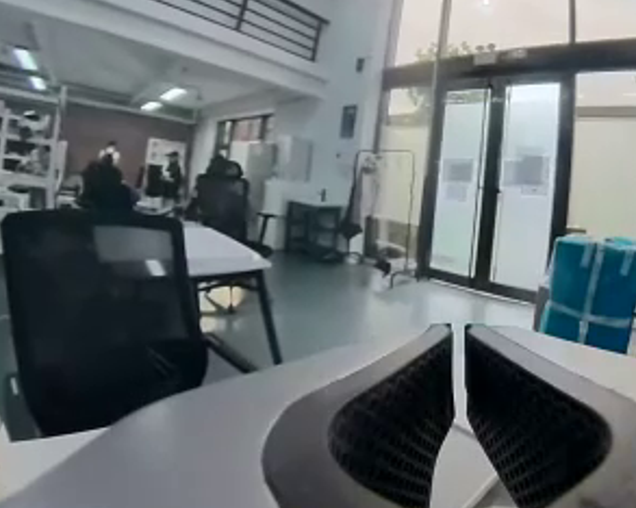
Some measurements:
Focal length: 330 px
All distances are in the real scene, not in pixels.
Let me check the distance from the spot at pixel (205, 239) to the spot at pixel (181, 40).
2.95 m.
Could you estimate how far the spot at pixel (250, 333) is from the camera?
2.58 m.
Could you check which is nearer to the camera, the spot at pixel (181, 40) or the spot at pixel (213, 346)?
The spot at pixel (213, 346).
